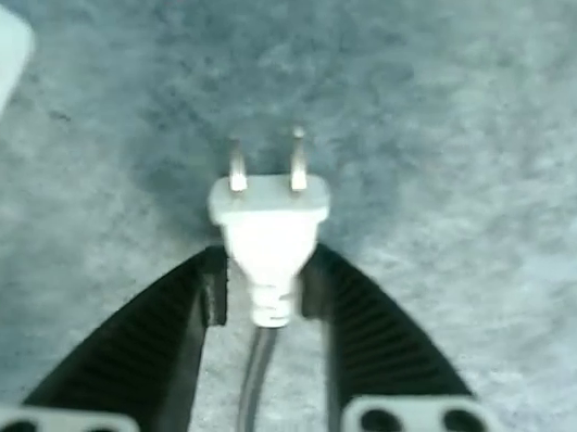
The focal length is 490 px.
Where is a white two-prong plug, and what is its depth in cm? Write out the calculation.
Position in the image: (268, 215)
Edges: (226, 247), (329, 205)
Apparent size = √((329 - 226)² + (247 - 205)²) = 111 px
Real size ≈ 2.4 cm
Distance from the camera = focal length × real size / apparent size = 490 × 2.4 / 111 = 10.6 cm
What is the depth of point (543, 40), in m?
0.090
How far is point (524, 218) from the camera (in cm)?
10.7
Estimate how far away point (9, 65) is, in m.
0.093
